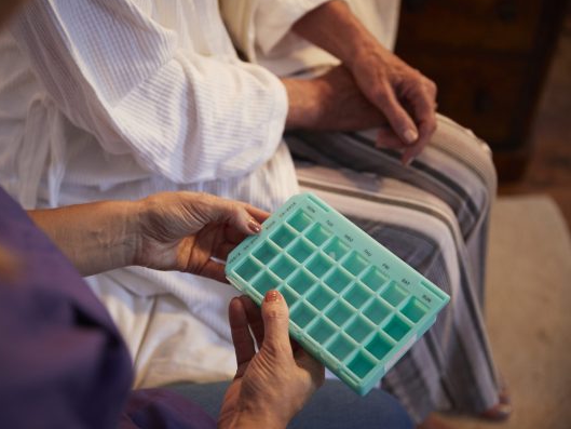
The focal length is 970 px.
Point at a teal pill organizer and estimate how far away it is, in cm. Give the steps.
Pixel: (337, 289)
Edges: (261, 232), (410, 345)
Apparent size = √((410 - 261)² + (345 - 232)²) = 187 px
Physical size ≈ 18.0 cm
Distance from the camera = focal length × physical size / apparent size = 970 × 18.0 / 187 = 93.4 cm
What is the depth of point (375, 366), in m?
0.886
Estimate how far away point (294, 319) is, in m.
0.925
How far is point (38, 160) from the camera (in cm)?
104.7
